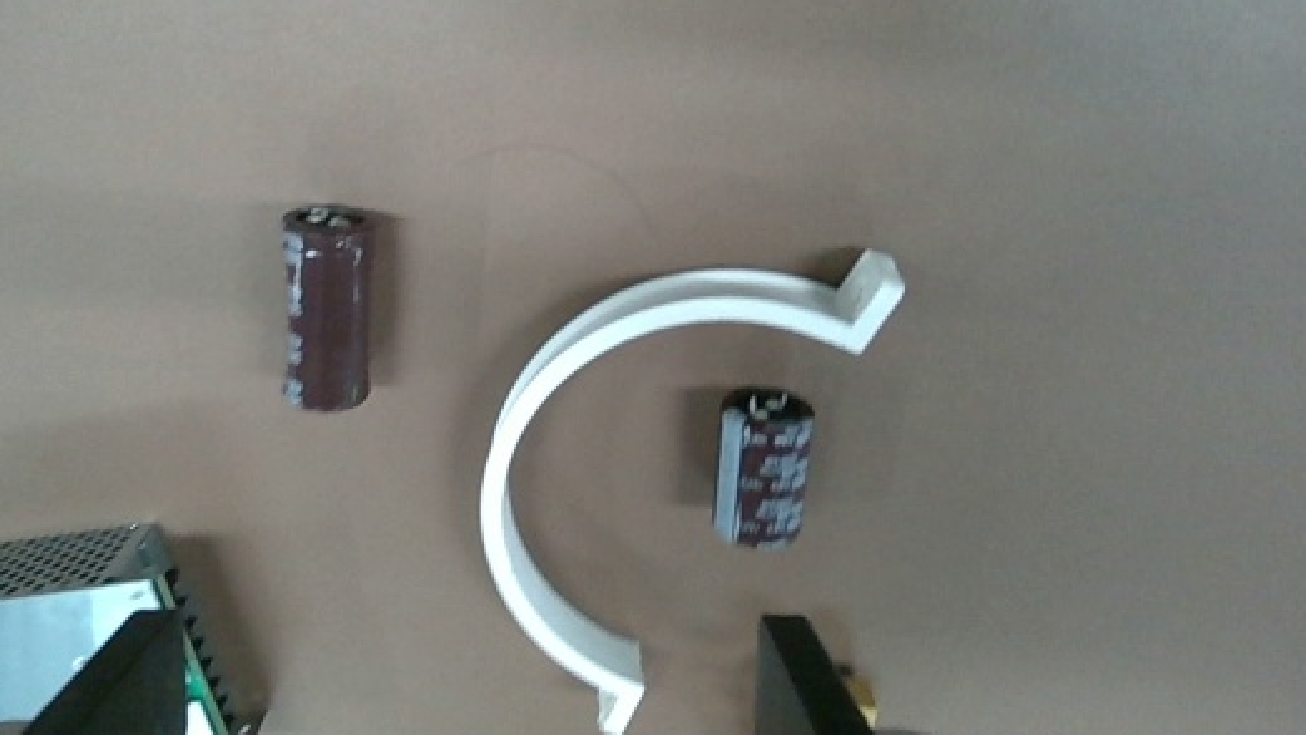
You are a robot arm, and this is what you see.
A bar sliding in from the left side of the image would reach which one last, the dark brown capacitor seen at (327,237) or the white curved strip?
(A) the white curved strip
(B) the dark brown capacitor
A
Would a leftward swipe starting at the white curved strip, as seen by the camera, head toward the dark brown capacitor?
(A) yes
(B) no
A
